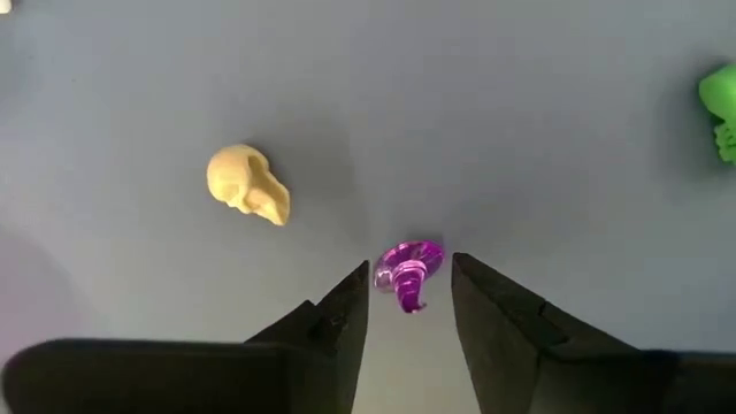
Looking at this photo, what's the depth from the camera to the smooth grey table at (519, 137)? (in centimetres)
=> 9.8 centimetres
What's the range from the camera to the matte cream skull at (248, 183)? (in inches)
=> 3.7 inches
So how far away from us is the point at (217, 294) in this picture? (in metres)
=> 0.124 metres
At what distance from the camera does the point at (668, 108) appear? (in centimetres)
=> 9.3 centimetres
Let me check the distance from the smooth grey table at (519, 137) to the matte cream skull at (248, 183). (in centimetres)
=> 7.2 centimetres
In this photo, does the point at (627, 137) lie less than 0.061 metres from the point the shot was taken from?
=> no
